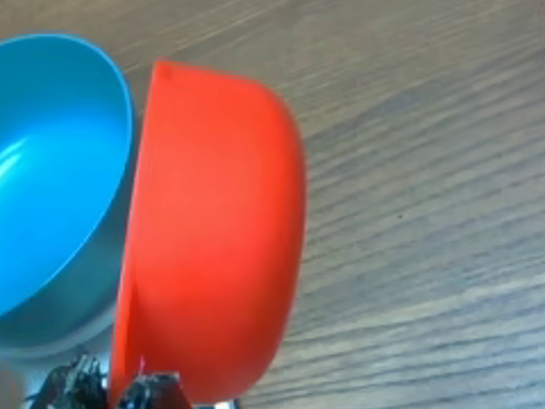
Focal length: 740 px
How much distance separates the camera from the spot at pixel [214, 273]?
~10.9cm
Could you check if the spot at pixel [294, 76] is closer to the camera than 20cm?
No
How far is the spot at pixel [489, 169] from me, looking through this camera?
~38.0cm
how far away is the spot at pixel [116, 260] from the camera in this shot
~33.2cm
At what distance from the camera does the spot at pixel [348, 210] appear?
~39.1cm
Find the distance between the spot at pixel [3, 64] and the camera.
~38.5cm
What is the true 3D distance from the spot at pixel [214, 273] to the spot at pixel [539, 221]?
~28.1cm
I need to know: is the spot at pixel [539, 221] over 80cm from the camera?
No
